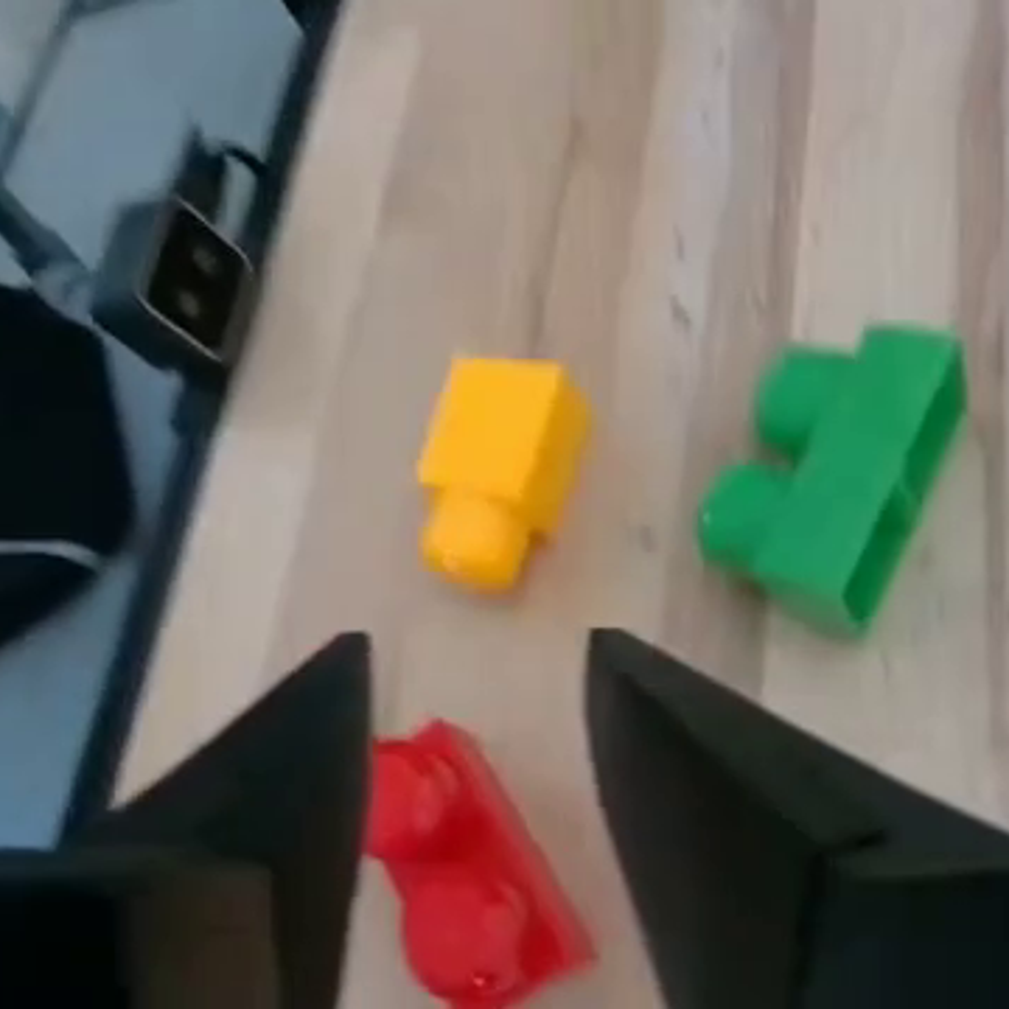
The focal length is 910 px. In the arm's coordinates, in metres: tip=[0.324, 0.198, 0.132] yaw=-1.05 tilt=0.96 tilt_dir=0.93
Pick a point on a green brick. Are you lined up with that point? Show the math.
Green brick: at (805, 522)
Spot straight below the gripper: (702, 819)
Error right in the image ≈ 0.036 m
Error up in the image ≈ 0.051 m
Image right, in the arm's axes = (cos(yaw), sin(yaw)) = (cos(-1.05), sin(-1.05)) = (0.498, -0.867)
Image up, in the arm's axes = (-sin(yaw), cos(yaw)) = (0.867, 0.498)
Move = error right × image right + error up × image up = 0.036 × (0.498, -0.867) + 0.051 × (0.867, 0.498) = (0.062, -0.006) m
Goal = tip + move = (0.324, 0.198) + (0.062, -0.006) = (0.386, 0.192) m
Distance to move = √(0.062² + (-0.006)²) = 0.062 m
Lined up (within 0.02 m)? 0.062 ≥ 0.02, so no
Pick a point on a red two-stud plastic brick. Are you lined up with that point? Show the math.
Red two-stud plastic brick: at (491, 929)
Spot straight below the gripper: (702, 819)
Error right in the image ≈ -0.041 m
Error up in the image ≈ -0.024 m
Image right, in the arm's axes = (cos(yaw), sin(yaw)) = (cos(-1.05), sin(-1.05)) = (0.498, -0.867)
Image up, in the arm's axes = (-sin(yaw), cos(yaw)) = (0.867, 0.498)
Move = error right × image right + error up × image up = -0.041 × (0.498, -0.867) + (-0.024) × (0.867, 0.498) = (-0.041, 0.024) m
Goal = tip + move = (0.324, 0.198) + (-0.041, 0.024) = (0.283, 0.222) m
Distance to move = √((-0.041)² + 0.024²) = 0.048 m
Lined up (within 0.02 m)? 0.048 ≥ 0.02, so no
